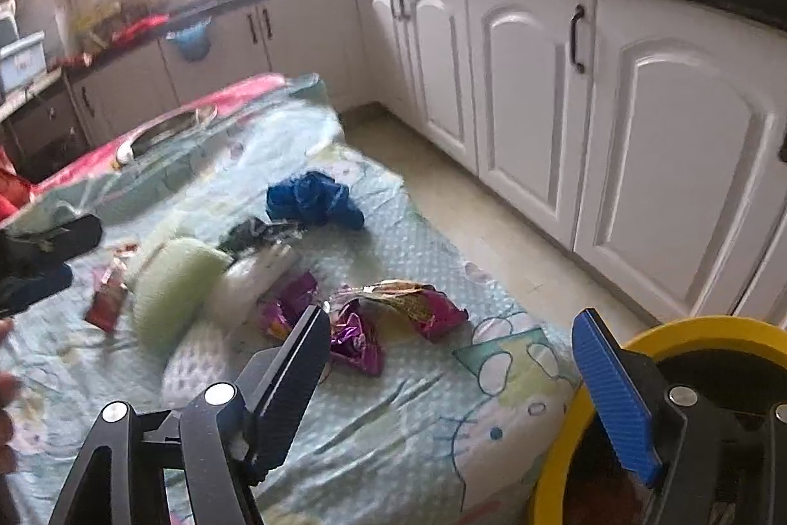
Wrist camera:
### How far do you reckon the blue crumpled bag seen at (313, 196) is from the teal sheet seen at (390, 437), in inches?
Approx. 7.7 inches.

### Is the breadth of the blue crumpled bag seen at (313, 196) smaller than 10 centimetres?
Yes.

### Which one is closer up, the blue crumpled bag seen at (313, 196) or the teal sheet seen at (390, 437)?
The teal sheet.

